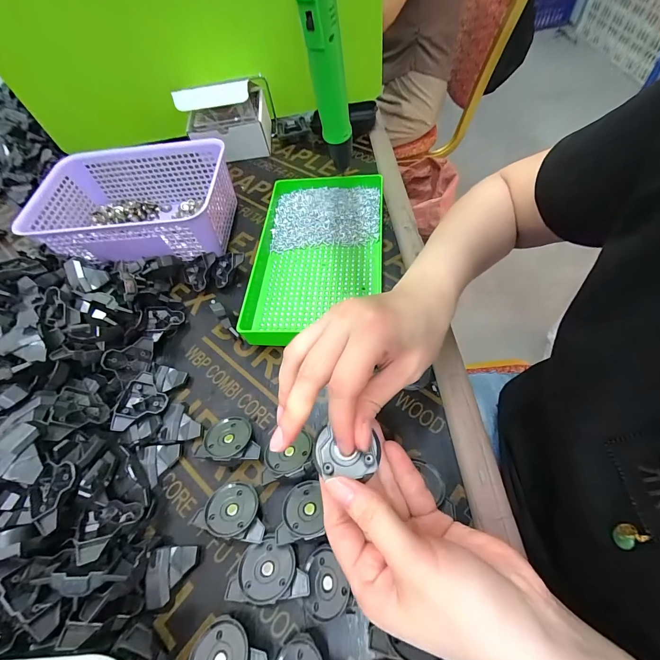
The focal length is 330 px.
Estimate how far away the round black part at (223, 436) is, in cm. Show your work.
Opposite edges: (194, 452), (260, 451)
Physical size ≈ 6.1 cm
Size in the image = √((260 - 194)² + (452 - 451)²) = 66 px
Distance = focal length × physical size / size in the image = 330 × 6.1 / 66 = 30.5 cm
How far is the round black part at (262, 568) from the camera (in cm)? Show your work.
Opposite edges: (224, 593), (309, 593)
Physical size ≈ 6.3 cm
Size in the image = 309 - 224 = 85 px
Distance = focal length × physical size / size in the image = 330 × 6.3 / 85 = 24.5 cm
